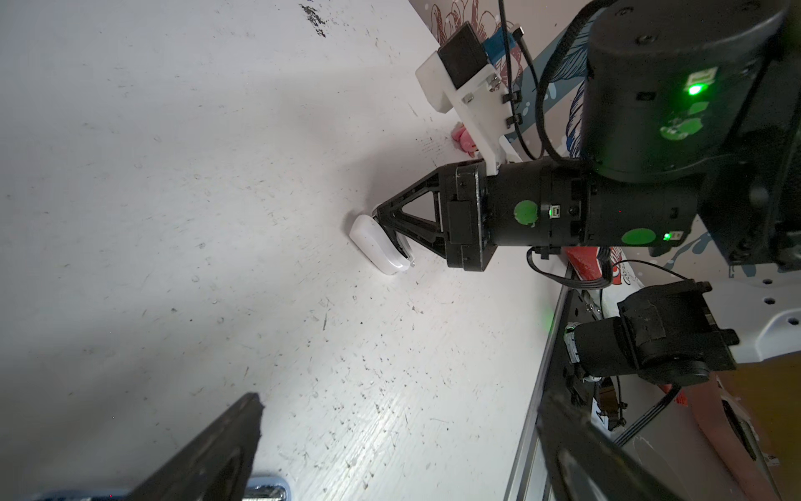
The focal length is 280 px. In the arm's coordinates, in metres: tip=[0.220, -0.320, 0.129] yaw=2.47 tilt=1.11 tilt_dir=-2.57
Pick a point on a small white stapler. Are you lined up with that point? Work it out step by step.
Small white stapler: pixel (378, 250)
Where the gripper would land if it went straight down: (293, 418)
Gap right in the picture ≈ 0.047 m
Gap up in the picture ≈ 0.121 m
Picture right, in the arm's axes = (cos(yaw), sin(yaw)) = (cos(2.47), sin(2.47)) = (-0.783, 0.622)
Picture up, in the arm's axes = (-sin(yaw), cos(yaw)) = (-0.622, -0.783)
Move = gap right × picture right + gap up × picture up = 0.047 × (-0.783, 0.622) + 0.121 × (-0.622, -0.783) = (-0.112, -0.066) m
Target = tip + move = (0.220, -0.320) + (-0.112, -0.066) = (0.108, -0.386) m
Distance to move = √((-0.112)² + (-0.066)²) = 0.130 m
Lined up (within 0.02 m)? 0.130 ≥ 0.02, so no
